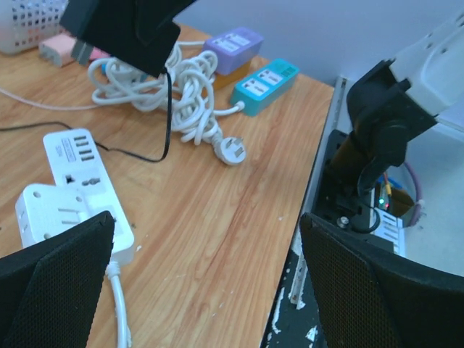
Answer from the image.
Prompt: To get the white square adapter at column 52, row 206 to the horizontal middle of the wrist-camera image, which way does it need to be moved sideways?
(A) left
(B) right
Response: (B)

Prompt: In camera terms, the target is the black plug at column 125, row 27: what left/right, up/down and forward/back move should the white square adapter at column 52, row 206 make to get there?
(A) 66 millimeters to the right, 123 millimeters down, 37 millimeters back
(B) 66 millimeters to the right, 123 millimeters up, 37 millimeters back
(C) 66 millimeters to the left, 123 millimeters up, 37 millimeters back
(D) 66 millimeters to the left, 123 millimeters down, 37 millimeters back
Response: (B)

